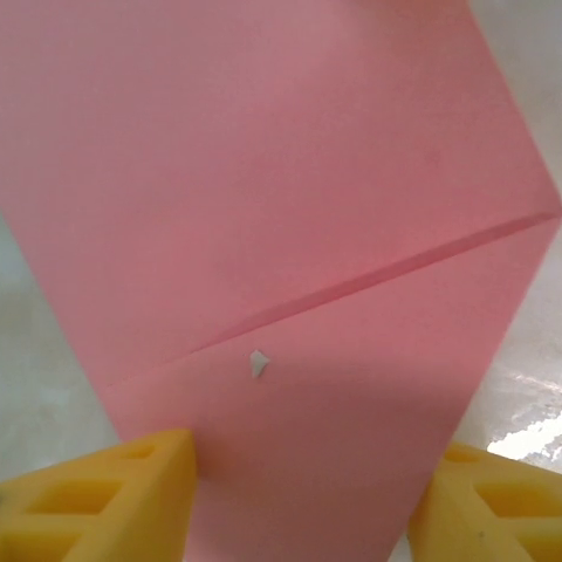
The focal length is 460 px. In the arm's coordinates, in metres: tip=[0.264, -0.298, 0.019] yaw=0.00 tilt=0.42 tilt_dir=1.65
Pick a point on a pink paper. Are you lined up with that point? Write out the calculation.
Pink paper: at (308, 182)
Going straight down, the gripper lands at: (298, 453)
Offset right in the picture ≈ 0.002 m
Offset up in the picture ≈ 0.054 m
Picture right, in the arm's axes = (cos(yaw), sin(yaw)) = (cos(0.00), sin(0.00)) = (1.000, 0.000)
Picture up, in the arm's axes = (-sin(yaw), cos(yaw)) = (0.000, 1.000)
Move = offset right × picture right + offset up × picture up = 0.002 × (1.000, 0.000) + 0.054 × (0.000, 1.000) = (0.002, 0.054) m
Goal = tip + move = (0.264, -0.298) + (0.002, 0.054) = (0.266, -0.244) m
Distance to move = √(0.002² + 0.054²) = 0.054 m
Lined up (within 0.02 m)? 0.054 ≥ 0.02, so no
